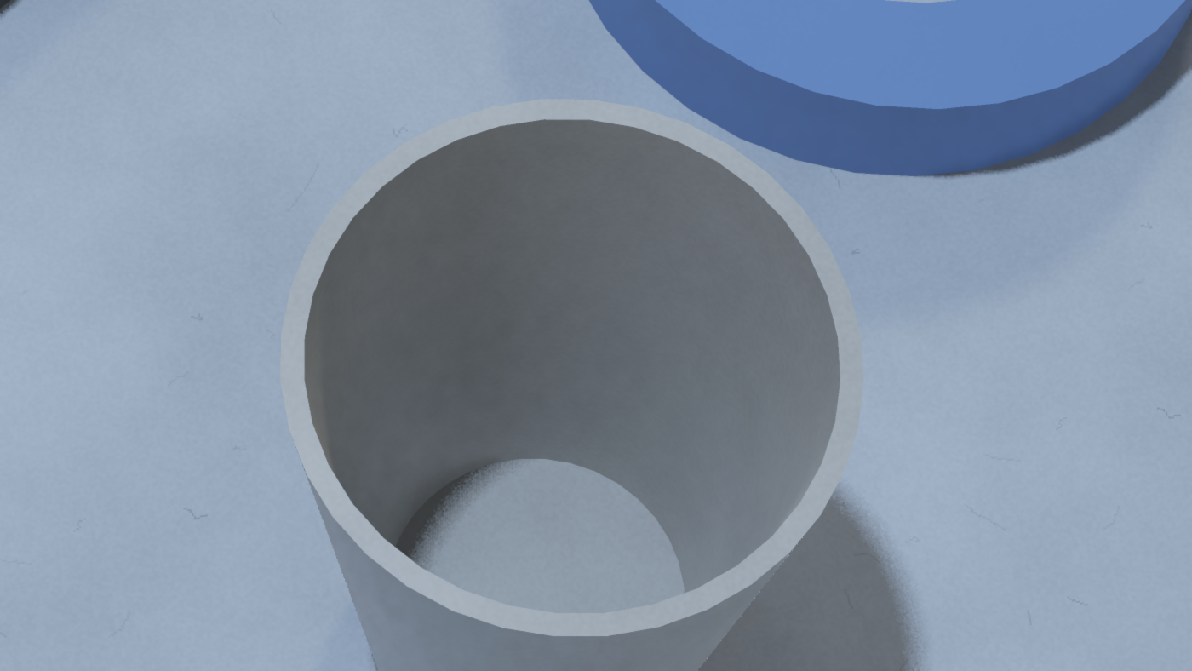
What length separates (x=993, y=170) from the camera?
1.788ft

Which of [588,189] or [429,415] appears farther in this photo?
[429,415]

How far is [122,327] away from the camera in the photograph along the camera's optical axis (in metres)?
0.52

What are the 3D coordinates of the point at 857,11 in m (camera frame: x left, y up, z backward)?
(-0.042, 0.052, -0.528)

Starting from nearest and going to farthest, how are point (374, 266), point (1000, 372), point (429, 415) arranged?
1. point (374, 266)
2. point (429, 415)
3. point (1000, 372)

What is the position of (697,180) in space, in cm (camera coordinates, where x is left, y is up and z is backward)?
(-1.4, 2.1, -43.8)

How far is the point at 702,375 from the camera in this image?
18.61 inches

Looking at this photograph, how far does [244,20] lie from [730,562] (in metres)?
0.14

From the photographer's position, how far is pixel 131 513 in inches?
20.11

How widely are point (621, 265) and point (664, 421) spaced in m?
0.04

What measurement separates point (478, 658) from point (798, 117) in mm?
137

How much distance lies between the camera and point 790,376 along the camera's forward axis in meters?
0.44

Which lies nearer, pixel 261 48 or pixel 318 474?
pixel 318 474

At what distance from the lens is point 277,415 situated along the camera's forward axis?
51.9 centimetres

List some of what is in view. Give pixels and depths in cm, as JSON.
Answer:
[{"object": "cup", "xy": [566, 389], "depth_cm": 49.5}]

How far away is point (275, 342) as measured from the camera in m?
0.52

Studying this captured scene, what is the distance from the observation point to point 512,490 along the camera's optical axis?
0.51 m

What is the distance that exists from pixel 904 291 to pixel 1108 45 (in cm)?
5.1
